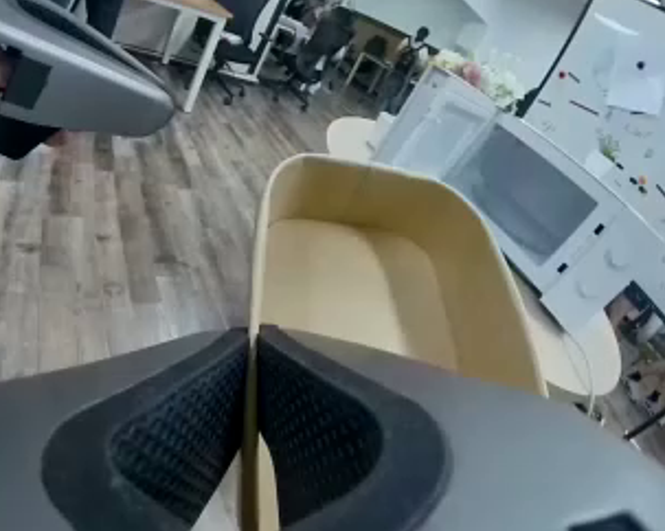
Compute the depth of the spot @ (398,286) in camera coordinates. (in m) 0.2
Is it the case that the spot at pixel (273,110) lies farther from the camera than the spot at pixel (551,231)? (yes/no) yes
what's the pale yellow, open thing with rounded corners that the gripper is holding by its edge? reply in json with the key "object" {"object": "bin"}
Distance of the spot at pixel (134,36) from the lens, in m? 2.0
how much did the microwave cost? i can't tell the price of the microwave from a photo.
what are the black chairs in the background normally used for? sitting at a desk
